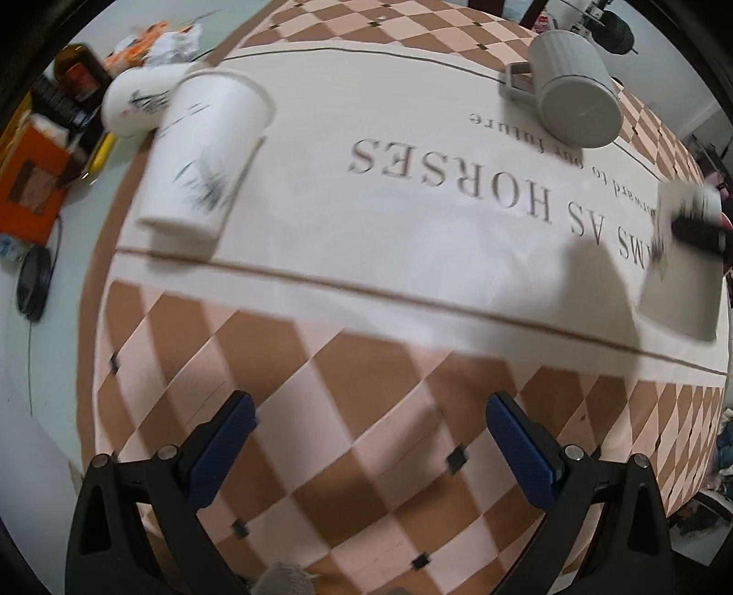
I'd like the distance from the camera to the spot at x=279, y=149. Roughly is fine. The depth of the spot at x=279, y=149 is 16 centimeters.
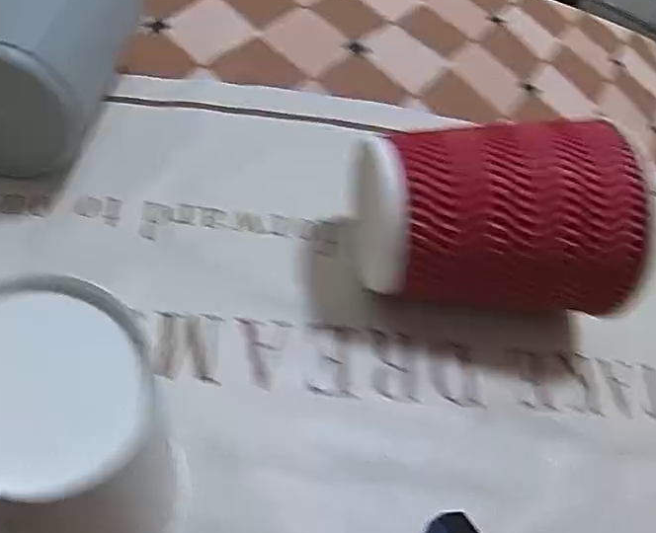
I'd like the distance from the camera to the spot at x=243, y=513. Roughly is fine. The depth of the spot at x=243, y=513 is 18 centimeters.
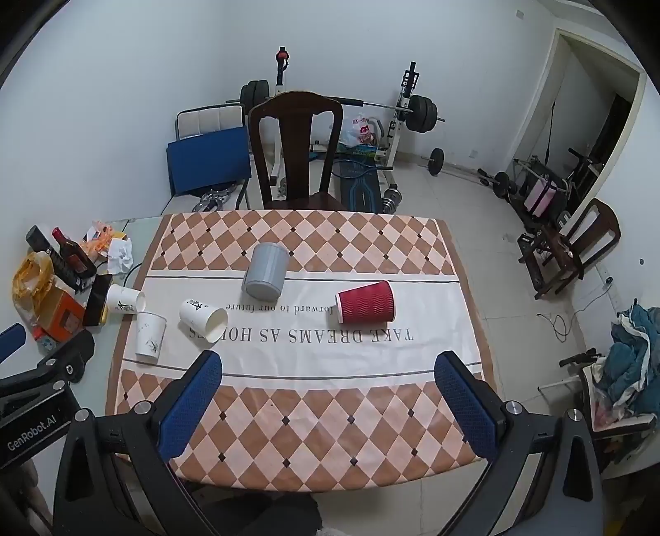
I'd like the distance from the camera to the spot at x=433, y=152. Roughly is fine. The depth of the spot at x=433, y=152 is 220 centimeters.
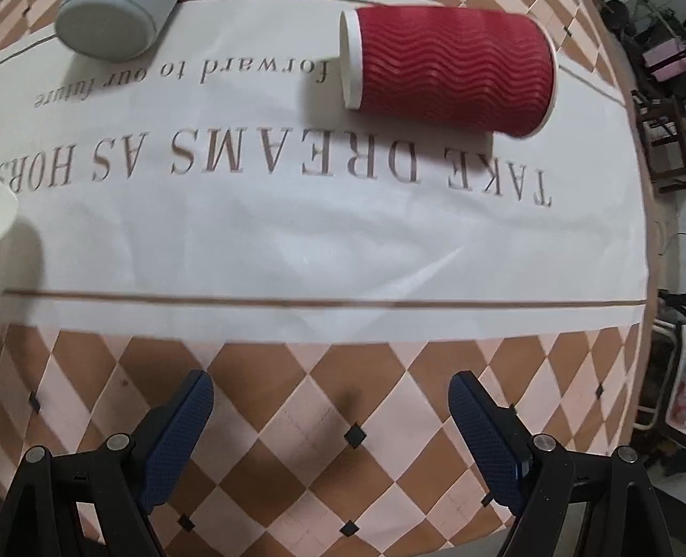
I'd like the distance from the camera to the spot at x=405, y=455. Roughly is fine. The depth of the spot at x=405, y=455 is 19 centimeters.
